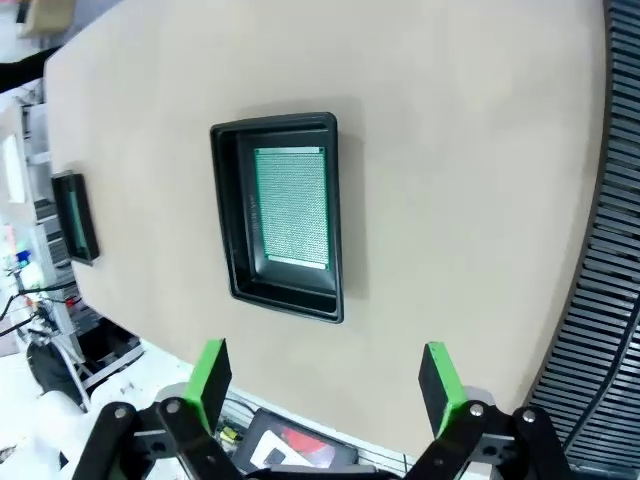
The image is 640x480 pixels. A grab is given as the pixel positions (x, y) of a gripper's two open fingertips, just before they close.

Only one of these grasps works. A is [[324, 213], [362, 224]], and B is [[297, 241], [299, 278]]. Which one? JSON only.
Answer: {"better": "A", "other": "misses"}

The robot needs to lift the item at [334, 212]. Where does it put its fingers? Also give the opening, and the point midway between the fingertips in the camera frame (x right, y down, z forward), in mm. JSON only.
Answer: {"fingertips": [[327, 217], [358, 220]], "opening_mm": 31, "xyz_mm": [20, -28, 319]}

